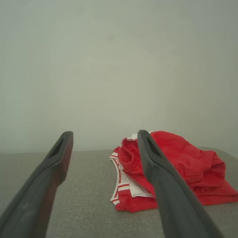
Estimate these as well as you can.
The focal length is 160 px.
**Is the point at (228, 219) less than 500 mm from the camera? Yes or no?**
Yes.

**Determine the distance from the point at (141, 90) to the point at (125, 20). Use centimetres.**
Approx. 20.2 cm.

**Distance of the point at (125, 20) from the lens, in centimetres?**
Approx. 45.0 cm.

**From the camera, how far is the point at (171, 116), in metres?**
Approx. 0.545 m.

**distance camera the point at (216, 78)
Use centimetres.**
Approx. 50.8 cm.

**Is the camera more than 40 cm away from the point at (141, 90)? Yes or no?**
Yes.

